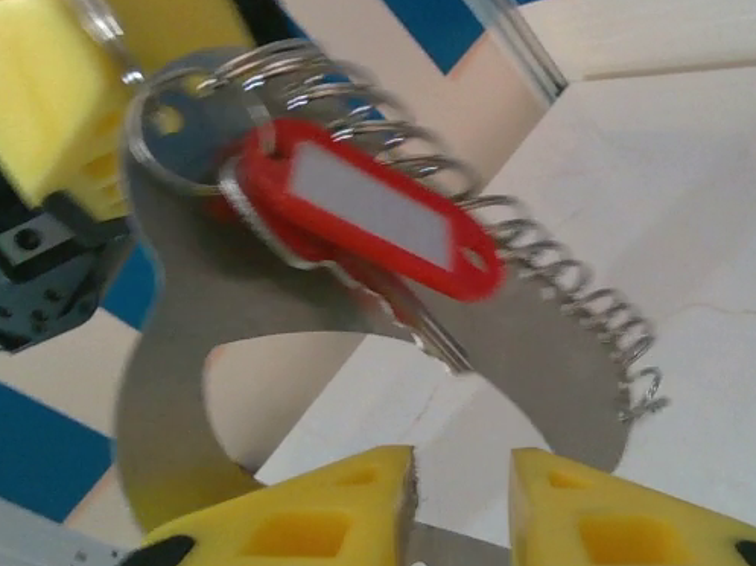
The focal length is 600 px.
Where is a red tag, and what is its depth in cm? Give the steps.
Position in the image: (321, 187)
Edges: (242, 151), (490, 293)
Size in pixels = √((490 − 242)² + (293 − 151)²) = 286 px
Real size ≈ 4.2 cm
Depth = focal length × real size ÷ size in pixels = 600 × 4.2 ÷ 286 = 8.8 cm
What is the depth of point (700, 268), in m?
0.513
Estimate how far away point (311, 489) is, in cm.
7.5
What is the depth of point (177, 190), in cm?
8.6
